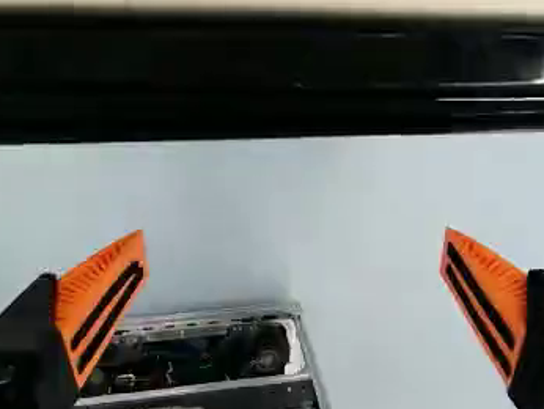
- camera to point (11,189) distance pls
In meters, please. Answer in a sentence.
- Along the camera's viewing axis, point (11,189) is 0.867 metres out.
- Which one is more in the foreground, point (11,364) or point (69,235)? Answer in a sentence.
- Between point (11,364) and point (69,235), the one that comes first in depth is point (11,364).
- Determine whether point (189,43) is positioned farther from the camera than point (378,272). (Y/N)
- N
